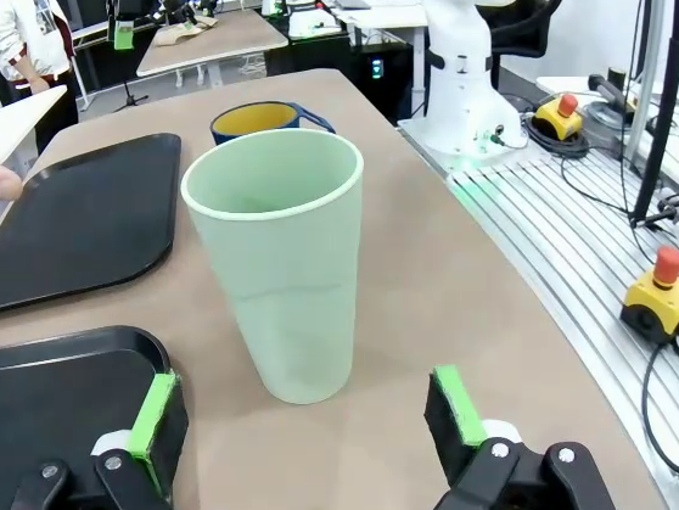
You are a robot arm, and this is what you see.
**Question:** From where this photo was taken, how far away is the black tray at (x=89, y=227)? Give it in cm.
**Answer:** 48.3 cm

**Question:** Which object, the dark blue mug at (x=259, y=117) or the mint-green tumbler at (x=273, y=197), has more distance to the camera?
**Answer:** The dark blue mug

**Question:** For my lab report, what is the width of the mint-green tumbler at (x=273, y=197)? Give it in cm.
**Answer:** 7.3 cm

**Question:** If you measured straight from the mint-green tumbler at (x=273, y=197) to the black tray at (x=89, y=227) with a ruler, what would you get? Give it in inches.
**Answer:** 13.0 in

